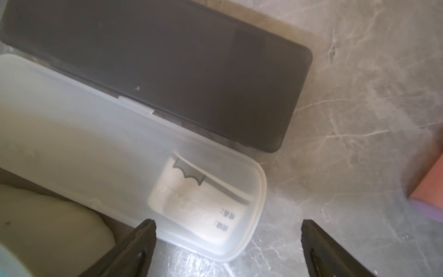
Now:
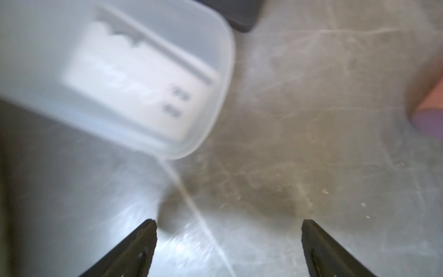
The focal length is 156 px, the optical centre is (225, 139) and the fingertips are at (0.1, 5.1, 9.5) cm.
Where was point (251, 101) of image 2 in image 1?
[276, 191]
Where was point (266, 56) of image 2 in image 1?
[286, 158]
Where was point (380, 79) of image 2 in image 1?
[378, 169]
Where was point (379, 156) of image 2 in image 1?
[385, 230]
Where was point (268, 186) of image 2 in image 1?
[293, 258]
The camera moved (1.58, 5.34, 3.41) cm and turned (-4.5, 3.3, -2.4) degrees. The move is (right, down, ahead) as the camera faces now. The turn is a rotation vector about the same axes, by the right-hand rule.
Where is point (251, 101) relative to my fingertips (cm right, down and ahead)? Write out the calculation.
In image 1: (276, 191)
Lens distortion: small, but non-square pixels can throw off triangulation
Depth by eye ≈ 9.8 cm
Right of the camera ≈ 1.7 cm
Down from the camera ≈ -2.2 cm
Offset = (right, down, depth) − fingertips = (1.7, -2.2, 9.8) − (0.1, 5.1, 9.5) = (1.6, -7.3, 0.3) cm
Would the fingertips close on that exact spot? no
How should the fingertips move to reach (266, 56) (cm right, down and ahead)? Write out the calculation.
In image 1: (286, 158)
Lens distortion: small, but non-square pixels can throw off triangulation
Depth by eye ≈ 9.6 cm
Right of the camera ≈ 2.6 cm
Down from the camera ≈ -4.7 cm
Offset = (right, down, depth) − fingertips = (2.6, -4.7, 9.6) − (0.1, 5.1, 9.5) = (2.5, -9.8, 0.1) cm
Would the fingertips close on that exact spot? no
